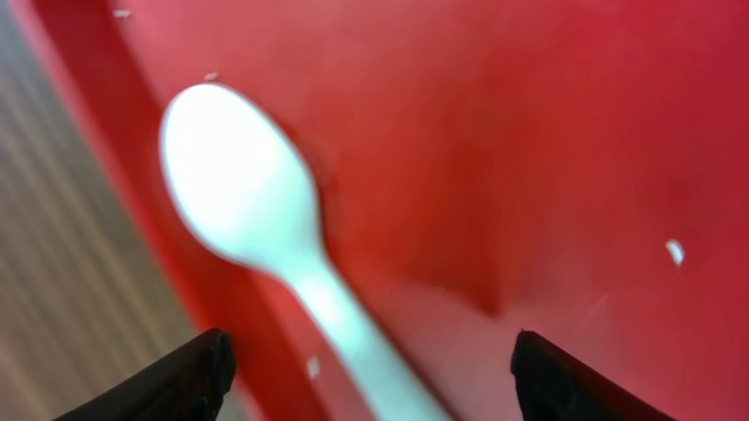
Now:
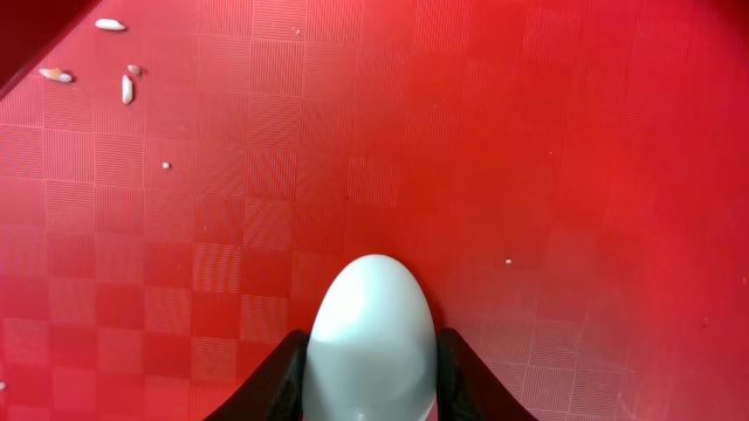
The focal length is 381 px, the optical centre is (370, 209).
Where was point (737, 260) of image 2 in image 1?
out of view
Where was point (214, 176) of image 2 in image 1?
out of view
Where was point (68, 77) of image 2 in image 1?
out of view
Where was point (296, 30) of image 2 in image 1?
out of view
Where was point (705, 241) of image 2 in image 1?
out of view
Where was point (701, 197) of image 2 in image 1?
out of view
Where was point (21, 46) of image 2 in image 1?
out of view
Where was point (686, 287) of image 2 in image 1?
out of view
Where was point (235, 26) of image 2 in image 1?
out of view
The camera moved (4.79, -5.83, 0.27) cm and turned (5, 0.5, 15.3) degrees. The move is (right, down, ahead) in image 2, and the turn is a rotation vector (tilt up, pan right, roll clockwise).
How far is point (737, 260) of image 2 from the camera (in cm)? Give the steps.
In image 1: out of view, so can't triangulate
Depth ~ 9.2 cm
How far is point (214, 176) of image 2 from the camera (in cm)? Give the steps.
In image 1: out of view, so can't triangulate
Depth ~ 9.1 cm
